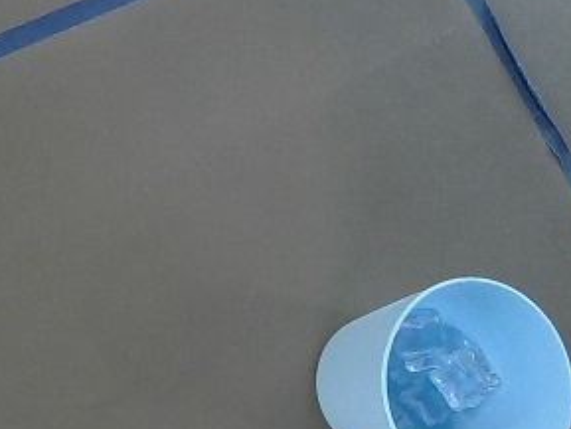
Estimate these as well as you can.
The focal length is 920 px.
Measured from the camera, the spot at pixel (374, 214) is 426 millimeters away.
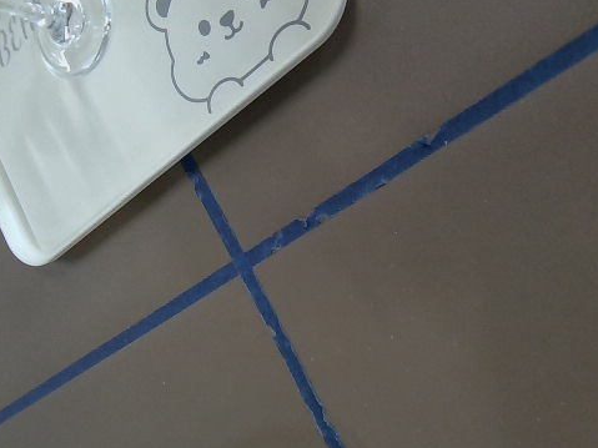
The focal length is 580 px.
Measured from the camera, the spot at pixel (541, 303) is 277 millimeters away.
